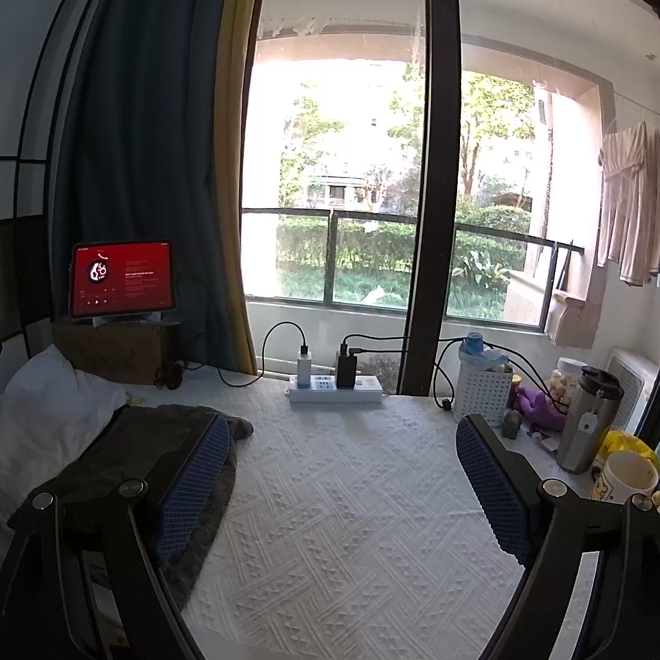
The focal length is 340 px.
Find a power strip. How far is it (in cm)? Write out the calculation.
Location: (322, 389)
Edge pixels: (286, 389), (382, 389)
Span in pixels = 382 - 286 = 96 px
True span ~ 19.0 cm
Distance = focal length * true span / span in pixels = 340 * 19.0 / 96 = 67.3 cm
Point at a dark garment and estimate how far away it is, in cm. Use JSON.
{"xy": [136, 436], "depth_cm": 43.8}
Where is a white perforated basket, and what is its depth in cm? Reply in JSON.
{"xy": [481, 392], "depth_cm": 56.1}
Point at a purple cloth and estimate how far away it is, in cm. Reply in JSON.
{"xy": [533, 404], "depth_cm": 55.3}
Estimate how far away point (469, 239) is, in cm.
186.7
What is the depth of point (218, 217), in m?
0.576
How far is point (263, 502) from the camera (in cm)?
39.2
